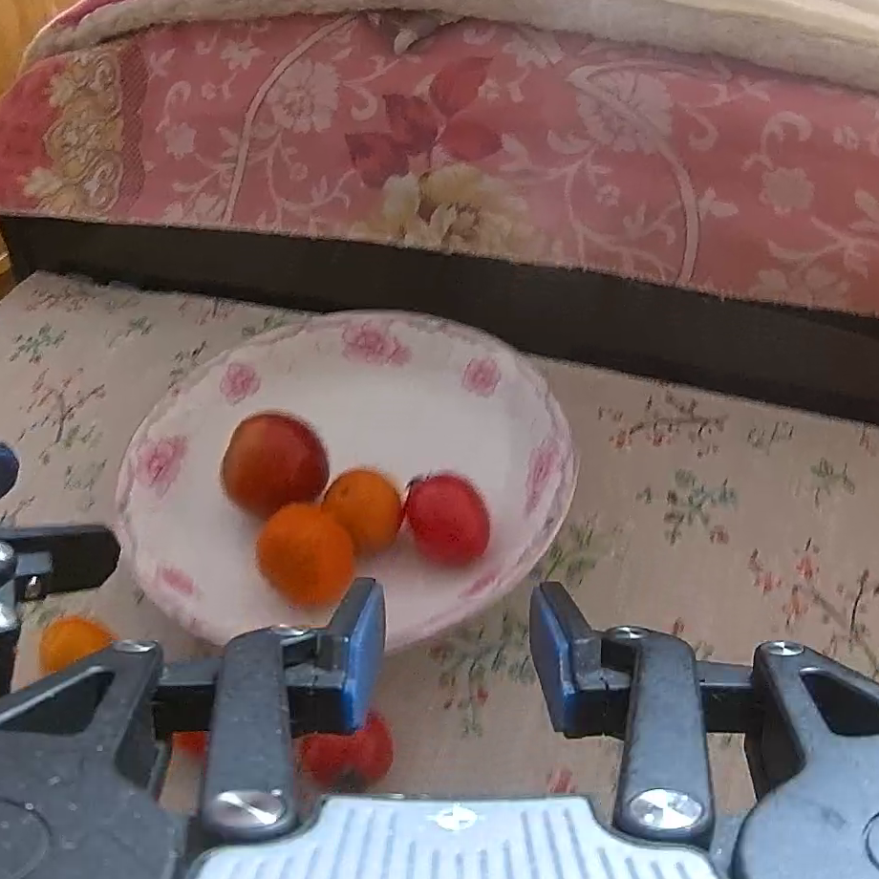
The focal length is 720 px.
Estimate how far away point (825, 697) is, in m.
0.077
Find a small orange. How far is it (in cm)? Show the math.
Position in the image: (360, 500)
Opposite edges: (342, 474), (393, 541)
Size in the image = √((393 - 342)² + (541 - 474)²) = 84 px
Physical size ≈ 3.1 cm
Distance from the camera = focal length × physical size / size in the image = 720 × 3.1 / 84 = 26.6 cm
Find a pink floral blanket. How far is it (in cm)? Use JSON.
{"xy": [244, 111], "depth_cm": 34.6}
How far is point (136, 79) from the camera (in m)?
0.363
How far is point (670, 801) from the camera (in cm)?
5.8
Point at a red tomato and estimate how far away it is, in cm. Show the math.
Position in the image: (445, 508)
Opposite edges: (430, 476), (466, 563)
Size in the image = √((466 - 430)² + (563 - 476)²) = 94 px
Physical size ≈ 3.4 cm
Distance from the camera = focal length × physical size / size in the image = 720 × 3.4 / 94 = 26.0 cm
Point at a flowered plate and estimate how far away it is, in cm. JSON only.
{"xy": [402, 396], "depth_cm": 32.5}
